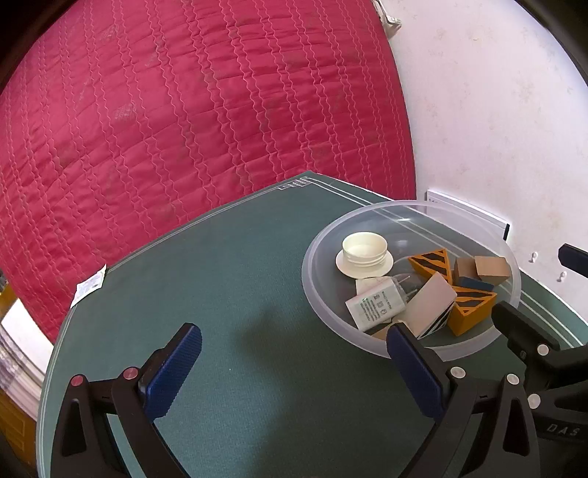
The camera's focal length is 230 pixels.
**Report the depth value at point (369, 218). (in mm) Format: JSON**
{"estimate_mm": 281}

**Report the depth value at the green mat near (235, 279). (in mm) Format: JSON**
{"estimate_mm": 290}

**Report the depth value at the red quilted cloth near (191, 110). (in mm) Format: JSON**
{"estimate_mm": 437}

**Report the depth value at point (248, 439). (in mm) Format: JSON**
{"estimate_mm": 126}

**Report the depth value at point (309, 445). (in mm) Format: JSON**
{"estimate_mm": 116}

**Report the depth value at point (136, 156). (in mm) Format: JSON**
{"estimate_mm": 429}

